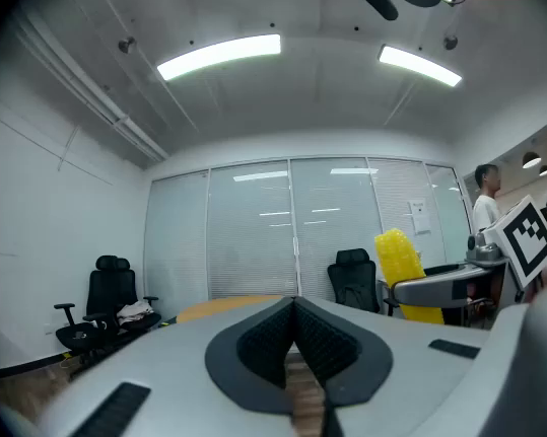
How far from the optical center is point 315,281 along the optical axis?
5.156ft

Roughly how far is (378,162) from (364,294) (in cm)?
179.8

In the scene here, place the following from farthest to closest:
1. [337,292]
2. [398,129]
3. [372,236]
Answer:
[398,129] > [372,236] > [337,292]

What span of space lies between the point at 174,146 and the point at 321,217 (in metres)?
2.609

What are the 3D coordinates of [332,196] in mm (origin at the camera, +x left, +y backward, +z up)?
(-722, -1787, 282)

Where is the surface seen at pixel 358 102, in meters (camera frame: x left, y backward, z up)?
(-1.465, -2.115, 2.110)

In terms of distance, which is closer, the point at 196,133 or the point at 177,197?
the point at 177,197

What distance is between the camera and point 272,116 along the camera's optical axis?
7.194ft

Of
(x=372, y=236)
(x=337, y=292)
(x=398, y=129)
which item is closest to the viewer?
(x=337, y=292)

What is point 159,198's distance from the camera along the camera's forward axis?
2.067 metres

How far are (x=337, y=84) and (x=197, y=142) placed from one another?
2422mm

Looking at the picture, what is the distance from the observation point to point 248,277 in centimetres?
167.2

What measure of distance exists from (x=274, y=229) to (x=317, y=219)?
0.514 meters

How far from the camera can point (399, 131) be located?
1.933 meters

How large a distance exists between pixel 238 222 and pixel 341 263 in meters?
1.255

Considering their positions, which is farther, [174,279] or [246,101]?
[246,101]

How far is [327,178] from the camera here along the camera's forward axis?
185.0 cm

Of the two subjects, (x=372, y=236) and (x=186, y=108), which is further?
(x=186, y=108)

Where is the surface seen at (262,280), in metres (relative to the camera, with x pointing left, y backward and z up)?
(0.134, -1.646, -0.695)

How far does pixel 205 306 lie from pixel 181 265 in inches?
32.40

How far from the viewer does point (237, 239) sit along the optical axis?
1.789 meters

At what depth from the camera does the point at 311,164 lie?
75.74 inches

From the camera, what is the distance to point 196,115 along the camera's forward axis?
7.574ft
